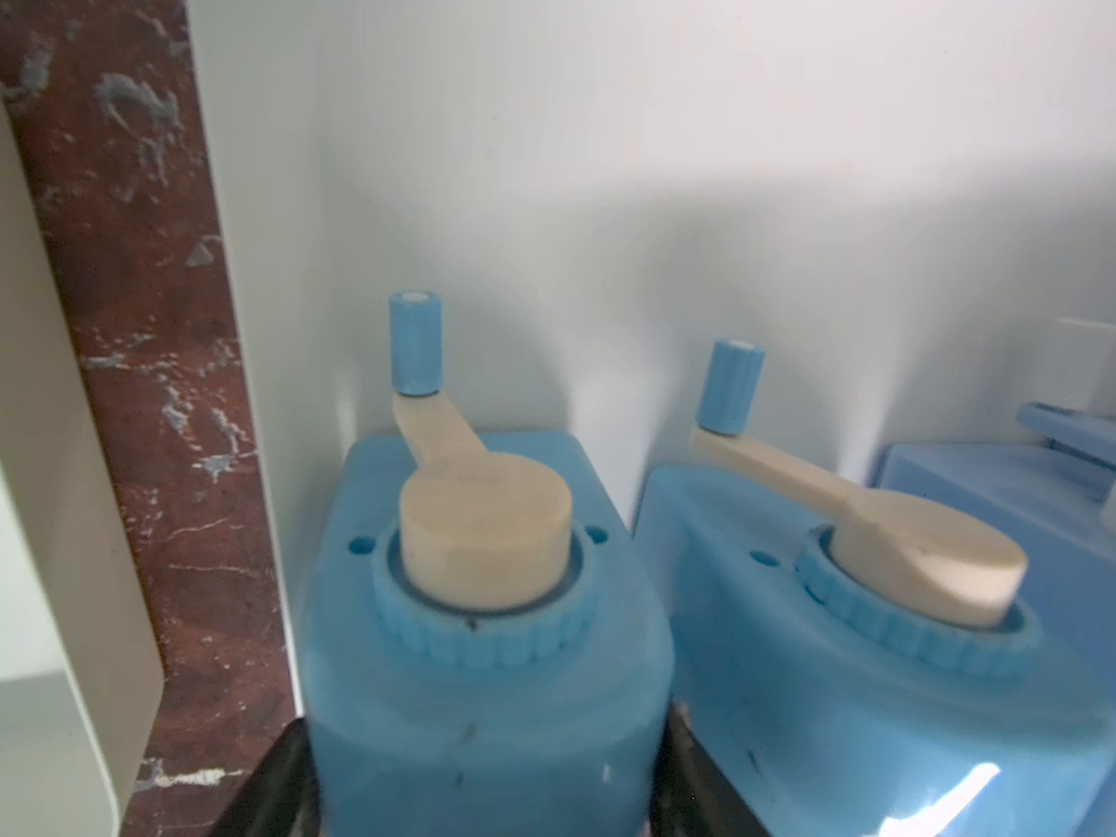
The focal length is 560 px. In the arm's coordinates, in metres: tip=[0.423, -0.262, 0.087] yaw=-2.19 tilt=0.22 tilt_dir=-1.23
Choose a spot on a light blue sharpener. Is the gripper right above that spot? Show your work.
Light blue sharpener: at (487, 723)
Going straight down, the gripper lands at: (453, 545)
Offset right in the picture ≈ -0.002 m
Offset up in the picture ≈ 0.023 m, ignoring height (the point only appears below the landing spot because of the viewpoint)
Picture right, in the arm's axes = (cos(yaw), sin(yaw)) = (cos(-2.19), sin(-2.19)) = (-0.580, -0.814)
Picture up, in the arm's axes = (-sin(yaw), cos(yaw)) = (0.814, -0.580)
Move = offset right × picture right + offset up × picture up = -0.002 × (-0.580, -0.814) + 0.023 × (0.814, -0.580) = (0.020, -0.012) m
Goal = tip + move = (0.423, -0.262) + (0.020, -0.012) = (0.443, -0.274) m
Distance to move = √(0.020² + (-0.012)²) = 0.023 m
Lined up (within 0.02 m)? 0.023 ≥ 0.02, so no
